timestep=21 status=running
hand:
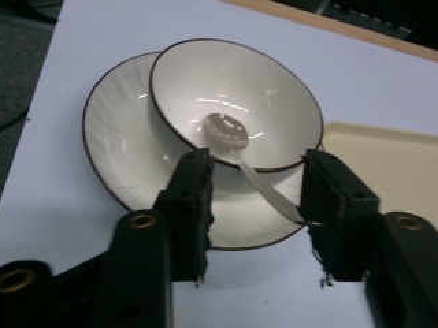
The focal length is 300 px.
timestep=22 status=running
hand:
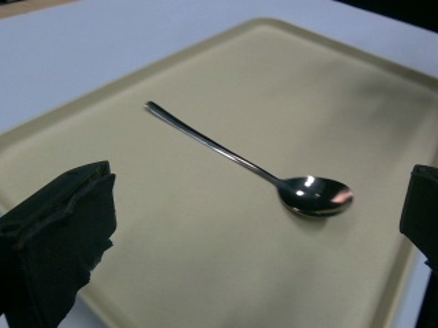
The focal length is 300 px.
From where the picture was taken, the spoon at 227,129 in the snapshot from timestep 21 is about 201 mm away.
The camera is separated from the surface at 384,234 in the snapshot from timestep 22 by 191 mm.
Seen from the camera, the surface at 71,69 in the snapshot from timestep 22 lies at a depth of 303 mm.
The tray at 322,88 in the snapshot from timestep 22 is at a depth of 310 mm.
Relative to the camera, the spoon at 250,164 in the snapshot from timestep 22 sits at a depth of 225 mm.
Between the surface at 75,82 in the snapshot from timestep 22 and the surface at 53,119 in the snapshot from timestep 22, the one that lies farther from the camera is the surface at 75,82 in the snapshot from timestep 22.
